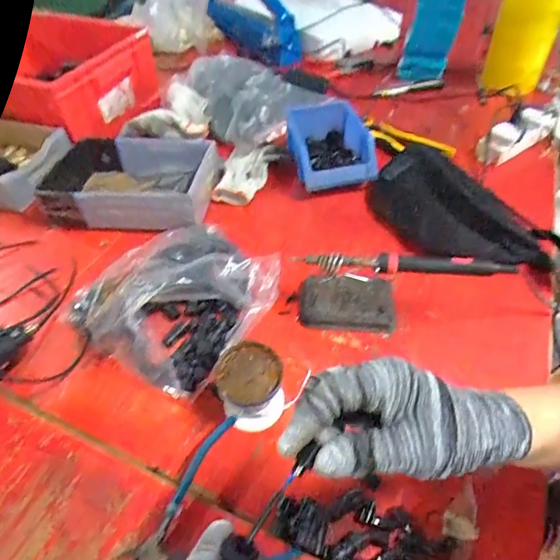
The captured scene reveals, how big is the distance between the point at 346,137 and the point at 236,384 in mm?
486

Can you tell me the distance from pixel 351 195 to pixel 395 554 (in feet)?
1.636

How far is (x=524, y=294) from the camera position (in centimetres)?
52.2

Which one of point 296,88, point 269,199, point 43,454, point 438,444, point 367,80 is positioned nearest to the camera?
point 438,444

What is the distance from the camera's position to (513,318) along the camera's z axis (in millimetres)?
509

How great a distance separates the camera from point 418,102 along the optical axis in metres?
0.893

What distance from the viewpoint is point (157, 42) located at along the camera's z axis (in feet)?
3.754

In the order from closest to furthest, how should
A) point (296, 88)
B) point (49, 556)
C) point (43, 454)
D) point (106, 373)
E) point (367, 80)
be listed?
1. point (49, 556)
2. point (43, 454)
3. point (106, 373)
4. point (296, 88)
5. point (367, 80)

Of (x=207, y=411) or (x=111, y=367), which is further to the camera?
(x=111, y=367)

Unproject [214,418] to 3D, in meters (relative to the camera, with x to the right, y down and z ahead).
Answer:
(-0.069, 0.145, 0.426)

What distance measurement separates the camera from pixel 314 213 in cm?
66.9

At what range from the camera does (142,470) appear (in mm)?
408

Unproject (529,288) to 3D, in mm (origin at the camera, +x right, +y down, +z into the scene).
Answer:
(323, 10, 527)

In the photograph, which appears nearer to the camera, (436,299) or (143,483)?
(143,483)

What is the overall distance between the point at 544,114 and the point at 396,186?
1.147 feet

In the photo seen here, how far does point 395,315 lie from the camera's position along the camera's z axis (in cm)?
51.3

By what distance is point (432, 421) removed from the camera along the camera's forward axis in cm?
23.0

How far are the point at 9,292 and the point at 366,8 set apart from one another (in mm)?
1063

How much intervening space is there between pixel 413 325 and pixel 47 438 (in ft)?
1.418

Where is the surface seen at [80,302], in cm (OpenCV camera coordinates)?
(-26.2, 3.0, 53.5)

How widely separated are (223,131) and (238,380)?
58.2cm

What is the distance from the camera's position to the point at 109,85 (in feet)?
2.660

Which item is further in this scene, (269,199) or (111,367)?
(269,199)
